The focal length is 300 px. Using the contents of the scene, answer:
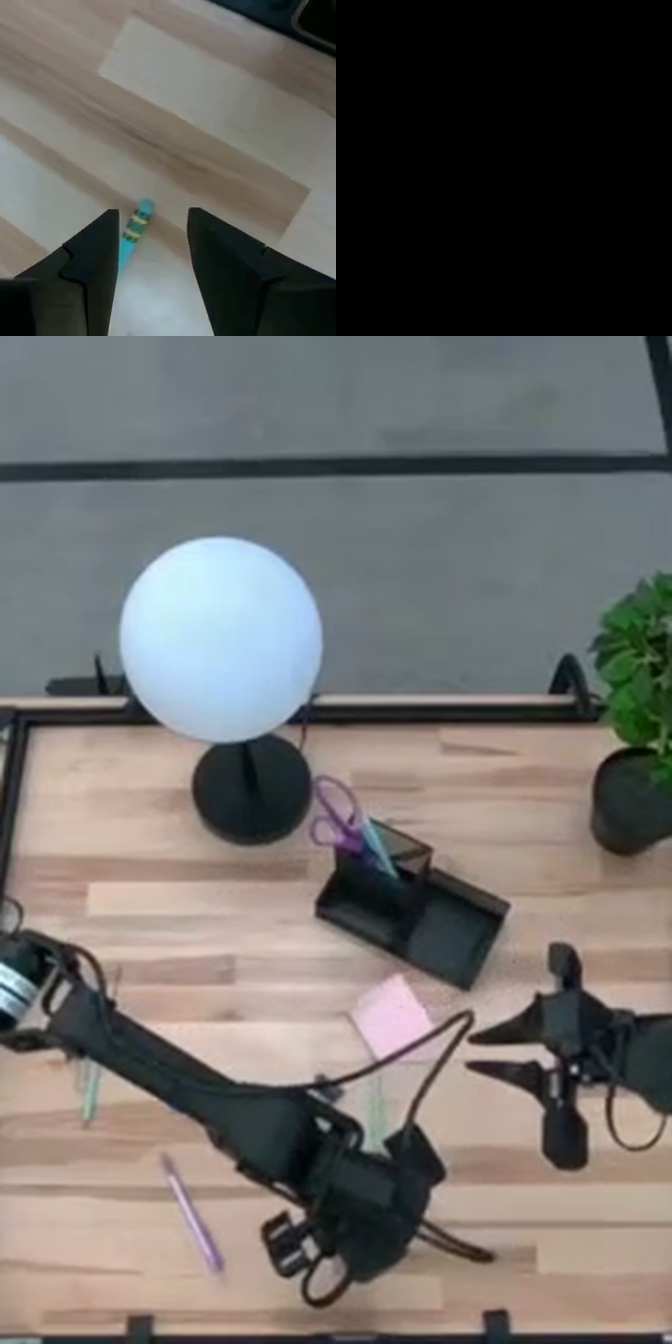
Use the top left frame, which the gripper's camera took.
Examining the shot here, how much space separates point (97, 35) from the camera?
148 mm

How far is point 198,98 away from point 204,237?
0.07 m

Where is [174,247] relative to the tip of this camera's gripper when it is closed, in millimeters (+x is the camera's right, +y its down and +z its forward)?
(7, 15, 26)

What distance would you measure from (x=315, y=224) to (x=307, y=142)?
3.4 cm

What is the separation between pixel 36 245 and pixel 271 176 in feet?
0.37

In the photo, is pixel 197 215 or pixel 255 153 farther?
pixel 255 153

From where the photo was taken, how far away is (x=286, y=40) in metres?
0.14

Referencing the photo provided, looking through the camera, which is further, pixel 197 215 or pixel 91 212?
pixel 91 212

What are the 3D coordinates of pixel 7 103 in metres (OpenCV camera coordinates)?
(-0.084, -0.034, 0.149)

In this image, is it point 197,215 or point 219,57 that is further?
point 219,57

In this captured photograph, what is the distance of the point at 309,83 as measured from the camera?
0.14m

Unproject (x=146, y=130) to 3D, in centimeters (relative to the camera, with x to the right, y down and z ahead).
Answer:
(-1.1, -1.8, 14.2)

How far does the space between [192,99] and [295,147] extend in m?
0.05

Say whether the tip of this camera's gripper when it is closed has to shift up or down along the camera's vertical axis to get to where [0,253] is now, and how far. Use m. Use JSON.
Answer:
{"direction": "down", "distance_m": 0.023}

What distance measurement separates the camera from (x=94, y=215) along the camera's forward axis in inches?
5.51

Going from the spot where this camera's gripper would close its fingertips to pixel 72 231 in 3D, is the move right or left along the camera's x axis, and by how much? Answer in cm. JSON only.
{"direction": "left", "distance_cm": 4.1}

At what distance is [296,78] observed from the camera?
0.14 metres

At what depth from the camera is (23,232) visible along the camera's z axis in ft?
0.47

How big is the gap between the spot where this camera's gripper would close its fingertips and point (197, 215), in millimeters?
18

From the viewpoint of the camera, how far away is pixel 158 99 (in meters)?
0.14

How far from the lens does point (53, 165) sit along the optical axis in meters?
0.14

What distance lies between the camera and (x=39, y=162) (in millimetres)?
144

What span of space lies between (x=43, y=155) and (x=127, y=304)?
0.268 ft

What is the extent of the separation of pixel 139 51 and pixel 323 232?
0.11m

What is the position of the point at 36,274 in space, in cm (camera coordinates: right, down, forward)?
(-2.7, 2.2, 5.8)
